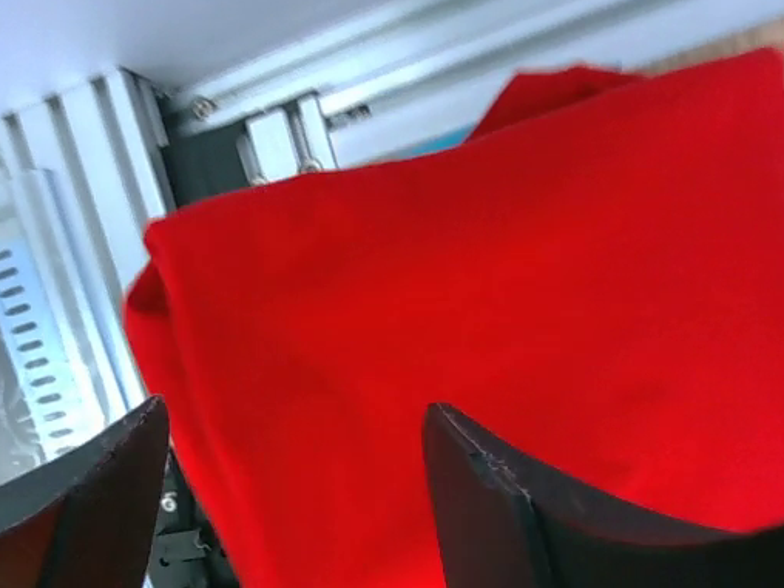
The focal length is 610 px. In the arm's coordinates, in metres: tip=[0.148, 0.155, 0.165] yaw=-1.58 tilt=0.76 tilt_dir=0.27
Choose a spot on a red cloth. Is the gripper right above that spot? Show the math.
Red cloth: pixel (579, 275)
Where the gripper would land: (383, 335)
Offset right in the image ~ 0.085 m
Offset up in the image ~ 0.031 m
Image right, in the arm's axes = (cos(yaw), sin(yaw)) = (cos(-1.58), sin(-1.58)) = (-0.009, -1.000)
Image up, in the arm's axes = (-sin(yaw), cos(yaw)) = (1.000, -0.009)
Move = offset right * image right + offset up * image up = 0.085 * (-0.009, -1.000) + 0.031 * (1.000, -0.009) = (0.030, -0.085) m
Target = tip + move = (0.148, 0.155) + (0.030, -0.085) = (0.178, 0.070) m
Distance to move = sqrt(0.030**2 + (-0.085)**2) = 0.090 m
Lined up (within 0.02 m)? 0.090 >= 0.02, so no
